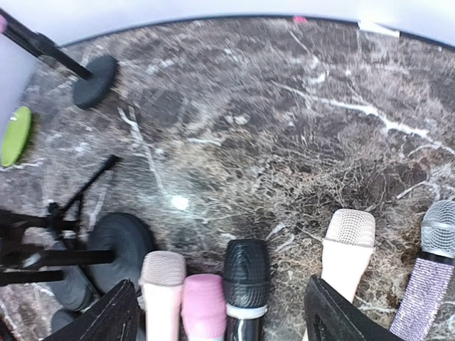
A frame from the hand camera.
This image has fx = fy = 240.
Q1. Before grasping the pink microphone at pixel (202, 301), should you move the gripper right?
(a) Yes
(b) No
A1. b

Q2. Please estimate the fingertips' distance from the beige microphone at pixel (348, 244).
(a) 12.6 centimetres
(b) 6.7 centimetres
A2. a

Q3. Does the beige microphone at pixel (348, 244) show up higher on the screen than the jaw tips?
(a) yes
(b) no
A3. a

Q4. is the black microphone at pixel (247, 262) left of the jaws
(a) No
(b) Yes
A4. a

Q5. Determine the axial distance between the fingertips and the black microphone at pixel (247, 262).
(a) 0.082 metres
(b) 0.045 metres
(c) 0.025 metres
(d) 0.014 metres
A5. a

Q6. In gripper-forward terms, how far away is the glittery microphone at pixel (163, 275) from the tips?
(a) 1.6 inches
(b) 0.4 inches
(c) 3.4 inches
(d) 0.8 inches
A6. c

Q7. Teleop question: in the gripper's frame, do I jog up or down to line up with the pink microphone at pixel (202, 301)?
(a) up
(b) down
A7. b

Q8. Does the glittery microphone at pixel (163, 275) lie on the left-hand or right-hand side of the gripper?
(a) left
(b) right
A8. a

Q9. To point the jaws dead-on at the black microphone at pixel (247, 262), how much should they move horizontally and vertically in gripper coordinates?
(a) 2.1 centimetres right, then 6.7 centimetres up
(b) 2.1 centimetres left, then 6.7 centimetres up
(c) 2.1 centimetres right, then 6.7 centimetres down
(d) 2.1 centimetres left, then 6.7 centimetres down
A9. c

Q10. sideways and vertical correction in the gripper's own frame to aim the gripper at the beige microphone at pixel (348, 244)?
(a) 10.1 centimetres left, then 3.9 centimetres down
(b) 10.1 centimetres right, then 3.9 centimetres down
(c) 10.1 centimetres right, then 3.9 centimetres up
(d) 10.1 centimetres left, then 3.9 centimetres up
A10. b

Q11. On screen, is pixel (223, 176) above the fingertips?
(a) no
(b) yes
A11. b

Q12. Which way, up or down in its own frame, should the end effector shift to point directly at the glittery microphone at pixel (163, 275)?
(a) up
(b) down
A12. b

